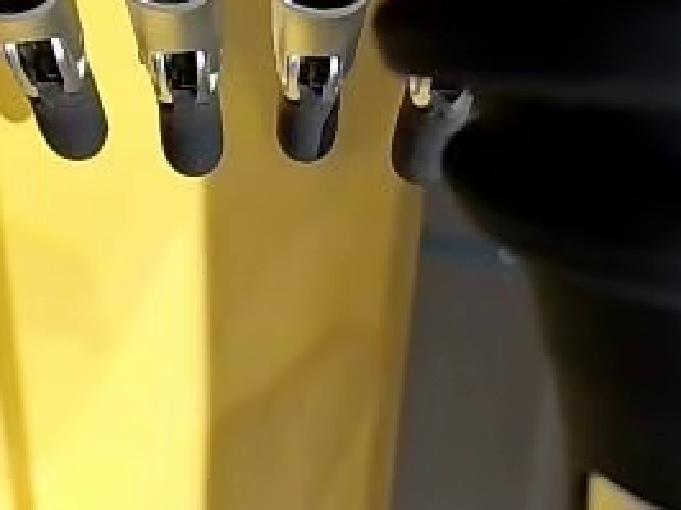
The distance between the camera and the spot at pixel (643, 495) comes out to 8cm.
The distance separating the spot at pixel (390, 16) and the spot at pixel (567, 249) is roughly 3cm.
The spot at pixel (392, 57) and the spot at pixel (608, 493) are 5cm apart.
The spot at pixel (392, 57) has a depth from the camera of 8cm.
In this image, the depth of the spot at pixel (42, 90) is roughly 15cm.
Measured from the camera, the spot at pixel (390, 47) is 8cm away.
